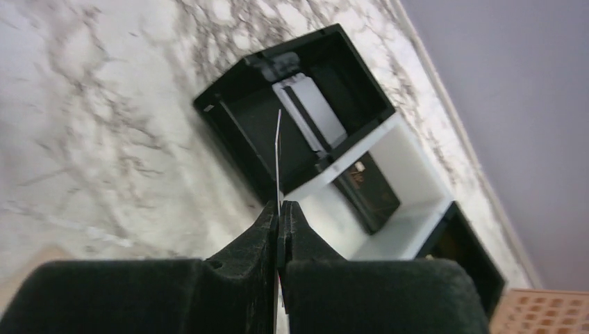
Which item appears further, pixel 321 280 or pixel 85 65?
pixel 85 65

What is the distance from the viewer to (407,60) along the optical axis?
525mm

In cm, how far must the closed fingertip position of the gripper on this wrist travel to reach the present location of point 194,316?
11.7

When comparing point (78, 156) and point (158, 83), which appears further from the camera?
point (158, 83)

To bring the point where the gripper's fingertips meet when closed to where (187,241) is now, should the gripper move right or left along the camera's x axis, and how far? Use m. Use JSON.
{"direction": "left", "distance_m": 0.090}

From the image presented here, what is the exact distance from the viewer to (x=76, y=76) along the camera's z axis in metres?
0.260

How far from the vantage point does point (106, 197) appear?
24.6cm

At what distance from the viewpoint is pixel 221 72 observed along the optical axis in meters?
0.333

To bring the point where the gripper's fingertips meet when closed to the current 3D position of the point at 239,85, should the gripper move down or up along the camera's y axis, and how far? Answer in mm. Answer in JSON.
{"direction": "up", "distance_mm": 99}

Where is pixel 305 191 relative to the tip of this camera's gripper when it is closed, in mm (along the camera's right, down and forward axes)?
(14, 2, 122)

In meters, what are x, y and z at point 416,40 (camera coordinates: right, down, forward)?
(0.225, -0.242, 0.562)

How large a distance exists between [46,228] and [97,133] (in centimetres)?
8.3

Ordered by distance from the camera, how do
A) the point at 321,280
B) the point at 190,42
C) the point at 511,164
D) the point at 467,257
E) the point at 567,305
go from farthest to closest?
1. the point at 511,164
2. the point at 567,305
3. the point at 467,257
4. the point at 190,42
5. the point at 321,280

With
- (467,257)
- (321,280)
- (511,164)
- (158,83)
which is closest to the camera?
(321,280)

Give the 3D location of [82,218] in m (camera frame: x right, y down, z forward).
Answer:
(-0.169, 0.039, 0.234)

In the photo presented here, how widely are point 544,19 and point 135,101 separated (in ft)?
1.817

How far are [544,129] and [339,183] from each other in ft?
1.211

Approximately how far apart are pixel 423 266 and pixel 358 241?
0.337m

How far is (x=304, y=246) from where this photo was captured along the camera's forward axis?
0.087 m

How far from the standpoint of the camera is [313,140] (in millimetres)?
363

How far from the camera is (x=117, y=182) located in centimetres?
25.3

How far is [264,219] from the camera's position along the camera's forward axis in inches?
4.54

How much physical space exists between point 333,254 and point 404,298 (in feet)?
0.174

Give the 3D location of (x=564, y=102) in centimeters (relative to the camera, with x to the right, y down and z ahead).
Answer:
(39.7, -9.9, 44.2)

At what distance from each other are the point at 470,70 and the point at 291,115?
372 mm

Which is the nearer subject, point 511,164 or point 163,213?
point 163,213

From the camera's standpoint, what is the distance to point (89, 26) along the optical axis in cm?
27.8
